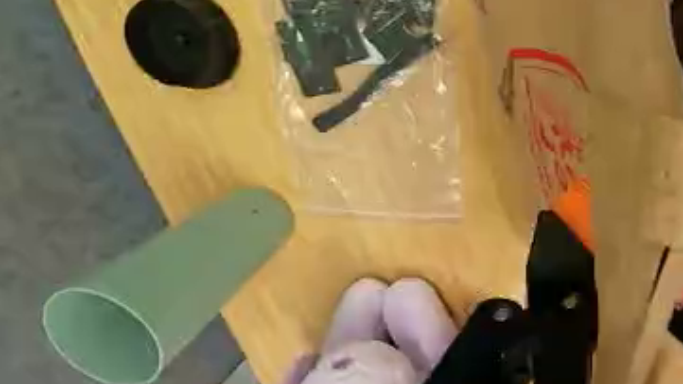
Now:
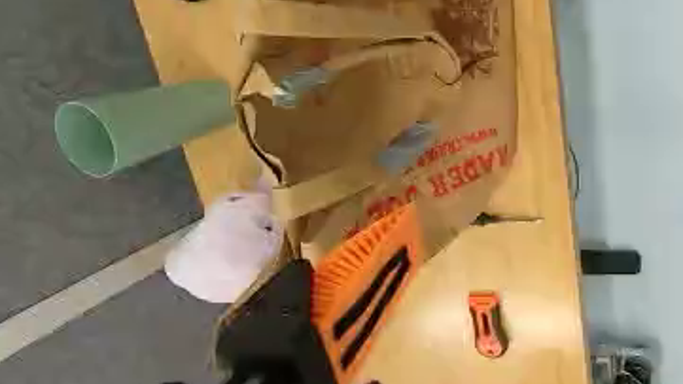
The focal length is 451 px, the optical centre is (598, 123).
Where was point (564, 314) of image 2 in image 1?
out of view
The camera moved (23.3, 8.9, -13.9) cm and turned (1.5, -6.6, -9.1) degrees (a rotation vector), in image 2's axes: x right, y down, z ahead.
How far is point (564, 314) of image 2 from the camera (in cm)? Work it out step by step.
Same point in image 1: out of view, so can't triangulate
Depth by eye ≈ 63.8 cm
